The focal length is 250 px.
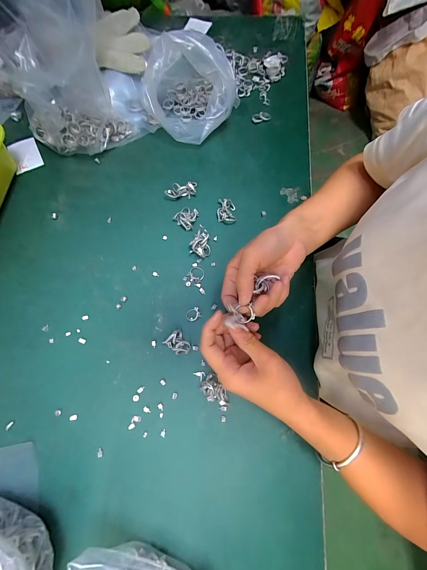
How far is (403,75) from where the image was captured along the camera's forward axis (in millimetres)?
1070

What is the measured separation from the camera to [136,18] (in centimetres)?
48.1

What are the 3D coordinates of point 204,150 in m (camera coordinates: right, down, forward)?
(-0.016, -0.245, 0.452)

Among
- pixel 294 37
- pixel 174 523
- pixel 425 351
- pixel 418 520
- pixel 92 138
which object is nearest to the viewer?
pixel 425 351

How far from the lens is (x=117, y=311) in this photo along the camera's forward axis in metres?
0.381

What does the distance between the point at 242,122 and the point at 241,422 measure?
50.7 centimetres

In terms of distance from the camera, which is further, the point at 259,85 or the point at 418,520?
the point at 259,85

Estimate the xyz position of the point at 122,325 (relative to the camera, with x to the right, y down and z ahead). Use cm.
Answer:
(-13.7, 6.1, 37.7)

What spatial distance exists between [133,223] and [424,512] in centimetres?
50.8

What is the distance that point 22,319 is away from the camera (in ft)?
1.258

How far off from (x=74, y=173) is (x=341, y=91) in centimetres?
156.6

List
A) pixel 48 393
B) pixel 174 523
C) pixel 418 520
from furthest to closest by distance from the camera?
pixel 48 393 → pixel 174 523 → pixel 418 520

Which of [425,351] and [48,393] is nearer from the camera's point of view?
[425,351]

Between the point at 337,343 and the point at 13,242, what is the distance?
0.515 m

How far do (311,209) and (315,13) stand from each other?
54.59 inches

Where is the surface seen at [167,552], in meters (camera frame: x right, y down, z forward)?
(-0.055, 0.316, 0.295)

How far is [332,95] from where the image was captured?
137.8 centimetres

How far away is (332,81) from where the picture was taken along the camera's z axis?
1.332 m

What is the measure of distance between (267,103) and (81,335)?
0.535 meters

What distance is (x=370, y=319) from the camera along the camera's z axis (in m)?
0.217

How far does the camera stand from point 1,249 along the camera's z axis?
0.424 meters

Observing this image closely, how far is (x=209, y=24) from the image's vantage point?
55.6 centimetres

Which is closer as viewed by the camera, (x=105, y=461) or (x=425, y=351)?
(x=425, y=351)
